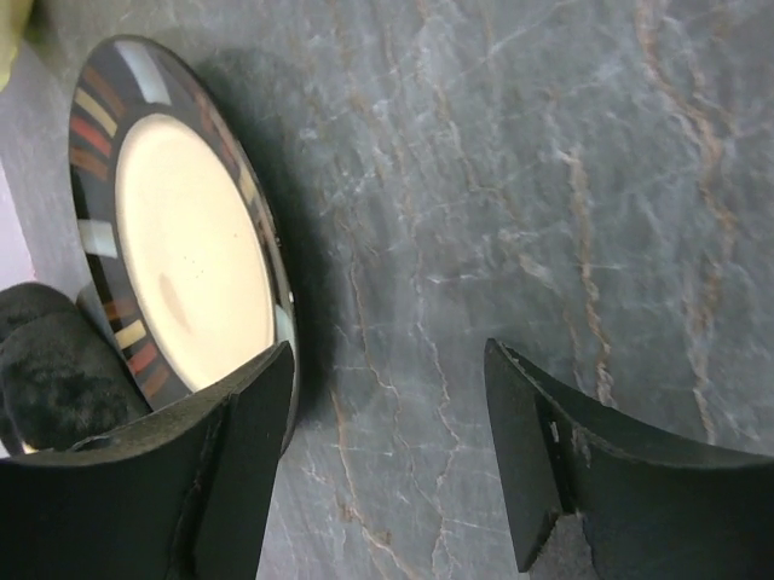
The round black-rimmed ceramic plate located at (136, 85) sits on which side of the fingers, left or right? Left
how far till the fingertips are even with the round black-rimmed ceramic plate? 13 centimetres
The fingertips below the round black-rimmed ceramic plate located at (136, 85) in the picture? Yes
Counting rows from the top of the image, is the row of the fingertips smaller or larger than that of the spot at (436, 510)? Smaller
